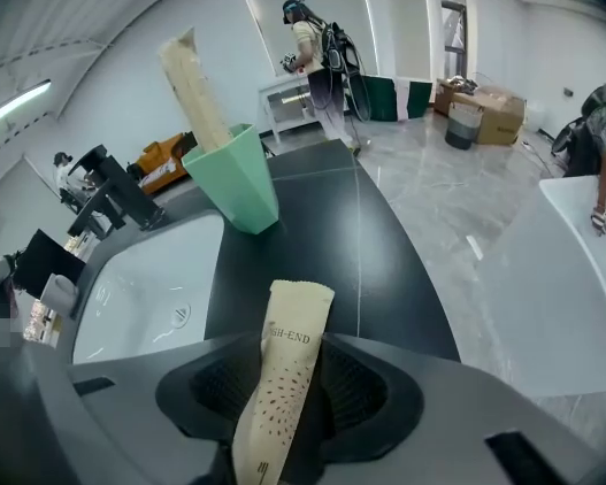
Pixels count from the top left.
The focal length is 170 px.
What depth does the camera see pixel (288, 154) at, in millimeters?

Its depth is about 283 millimeters.

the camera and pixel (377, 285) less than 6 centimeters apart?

no

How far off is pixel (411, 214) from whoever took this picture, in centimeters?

About 107.3 centimeters from the camera.

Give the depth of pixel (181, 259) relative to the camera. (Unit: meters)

Estimated at 0.238 meters.

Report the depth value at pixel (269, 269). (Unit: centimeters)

About 15.2 centimeters from the camera.

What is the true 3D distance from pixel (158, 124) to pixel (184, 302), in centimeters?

~352.8 centimeters

